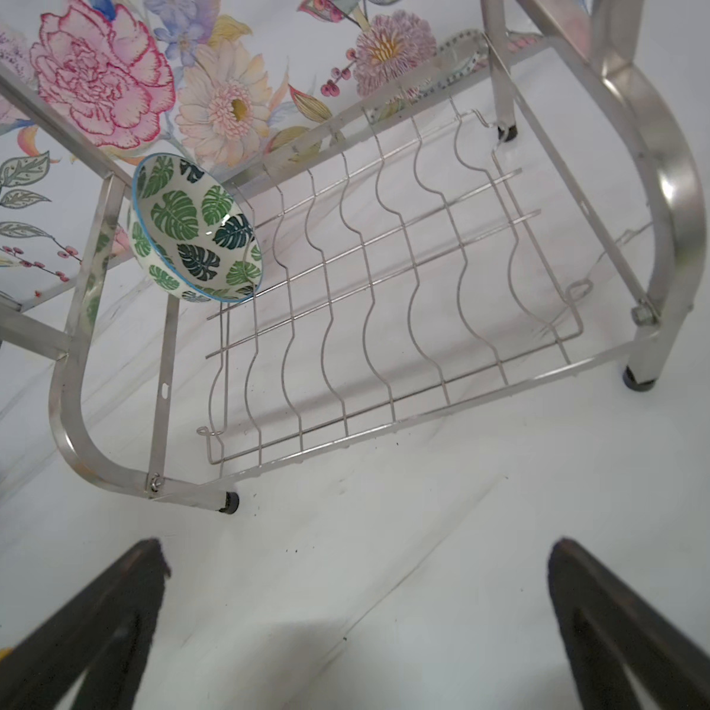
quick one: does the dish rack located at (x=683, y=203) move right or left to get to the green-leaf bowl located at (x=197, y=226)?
Left
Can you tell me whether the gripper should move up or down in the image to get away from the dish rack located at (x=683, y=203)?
Down
